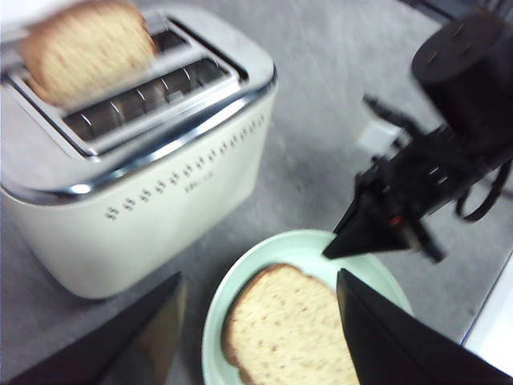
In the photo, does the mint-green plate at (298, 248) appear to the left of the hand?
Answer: no
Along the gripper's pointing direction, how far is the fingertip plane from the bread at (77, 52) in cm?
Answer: 19.5
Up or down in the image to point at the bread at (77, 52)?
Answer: up
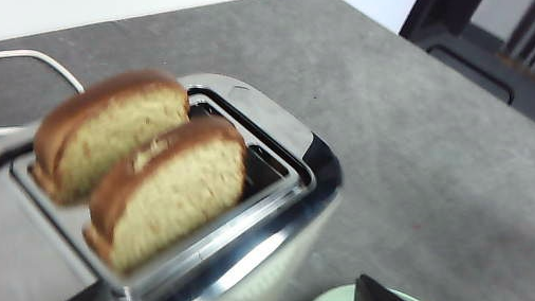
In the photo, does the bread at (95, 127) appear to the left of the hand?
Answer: yes
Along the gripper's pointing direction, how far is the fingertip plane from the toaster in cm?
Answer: 9.7
